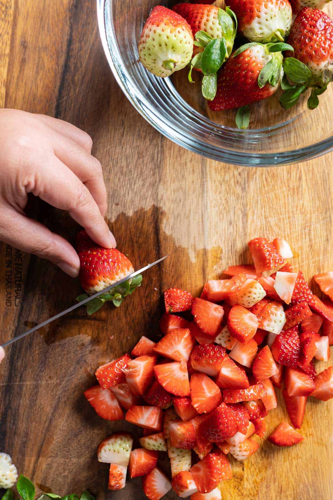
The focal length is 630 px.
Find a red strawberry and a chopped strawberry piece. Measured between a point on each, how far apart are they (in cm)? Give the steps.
Red strawberry: pixel (100, 264), depth ≈ 41.3 cm
Chopped strawberry piece: pixel (244, 394), depth ≈ 42.3 cm
Gap across the image ≈ 12.9 cm
Depth gap = 42.3 - 41.3 = 1.0 cm
Distance = √(gap across the image² + depth gap²) = √(12.9² + 1.0²) = 12.9 cm
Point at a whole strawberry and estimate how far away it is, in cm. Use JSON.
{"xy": [165, 42], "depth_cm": 36.7}
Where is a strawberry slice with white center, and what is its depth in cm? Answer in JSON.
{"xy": [176, 344], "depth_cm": 42.5}
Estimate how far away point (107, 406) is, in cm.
43.3
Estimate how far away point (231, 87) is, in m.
0.39
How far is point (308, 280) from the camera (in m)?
0.45
